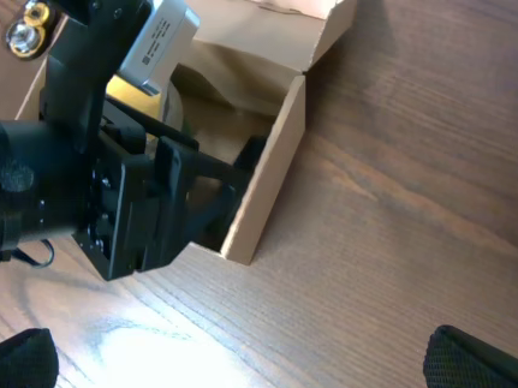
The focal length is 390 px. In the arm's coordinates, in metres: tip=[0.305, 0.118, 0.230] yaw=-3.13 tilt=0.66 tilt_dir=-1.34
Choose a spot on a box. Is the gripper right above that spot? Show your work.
Box: pixel (261, 41)
Going straight down, the gripper lands at: (287, 316)
Gap right in the picture ≈ -0.009 m
Gap up in the picture ≈ 0.196 m
Picture right, in the arm's axes = (cos(yaw), sin(yaw)) = (cos(-3.13), sin(-3.13)) = (-1.000, -0.012)
Picture up, in the arm's axes = (-sin(yaw), cos(yaw)) = (0.012, -1.000)
Move = gap right * picture right + gap up * picture up = -0.009 * (-1.000, -0.012) + 0.196 * (0.012, -1.000) = (0.011, -0.196) m
Target = tip + move = (0.305, 0.118) + (0.011, -0.196) = (0.316, -0.078) m
Length of the move = sqrt(0.011^2 + (-0.196)^2) = 0.196 m
Lined up (within 0.02 m)? 0.196 >= 0.02, so no
